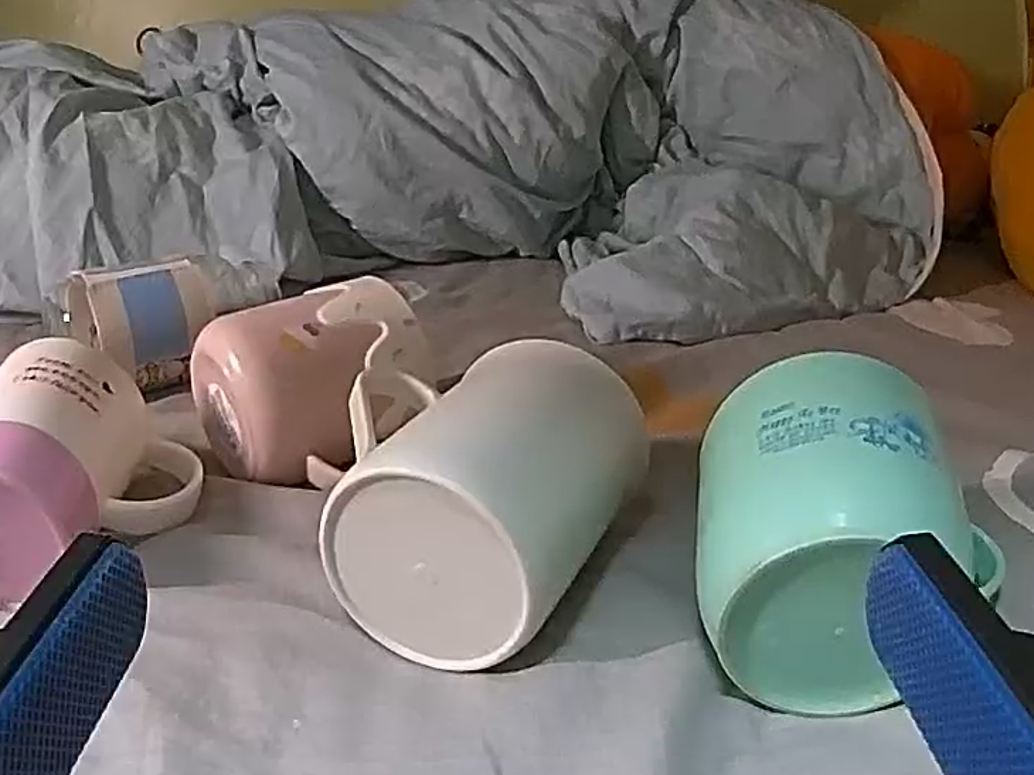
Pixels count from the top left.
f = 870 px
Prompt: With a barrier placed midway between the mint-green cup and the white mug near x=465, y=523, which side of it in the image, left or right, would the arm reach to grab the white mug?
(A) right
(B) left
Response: B

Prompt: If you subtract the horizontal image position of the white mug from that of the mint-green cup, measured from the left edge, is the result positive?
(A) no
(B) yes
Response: B

